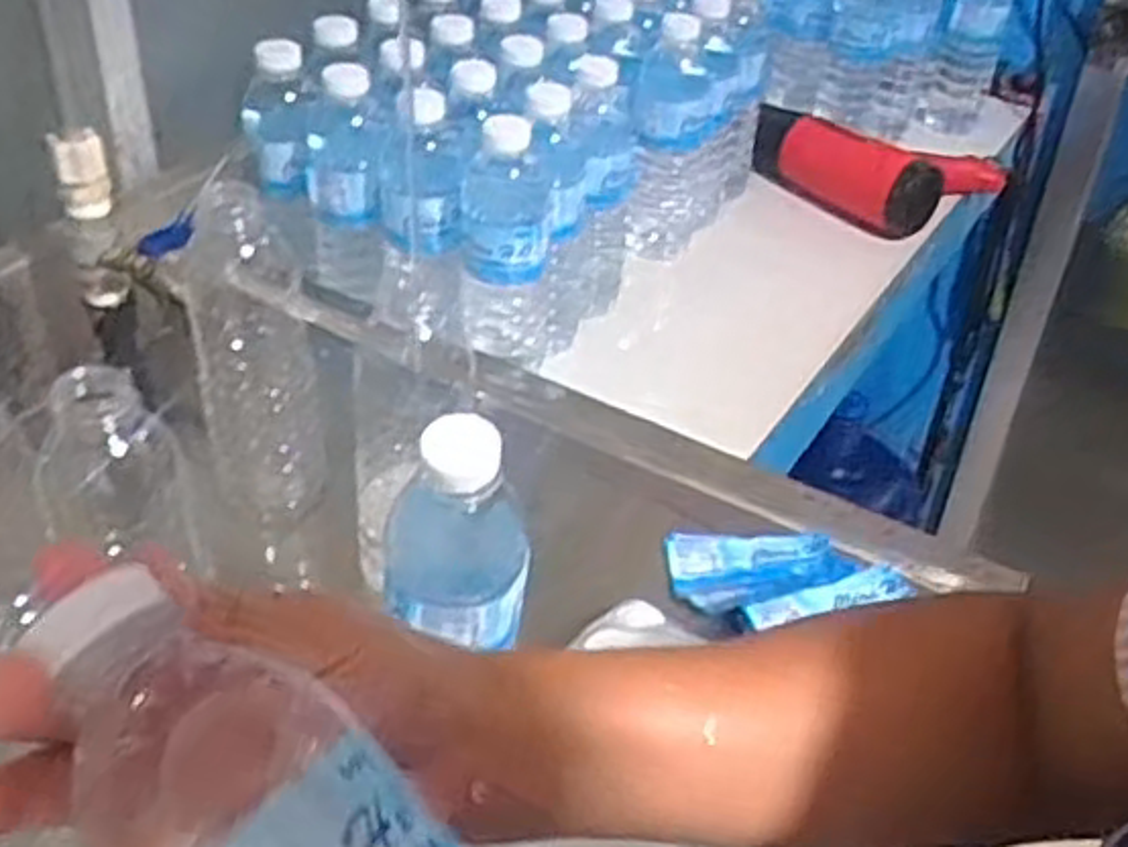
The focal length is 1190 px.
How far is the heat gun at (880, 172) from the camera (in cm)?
117.7
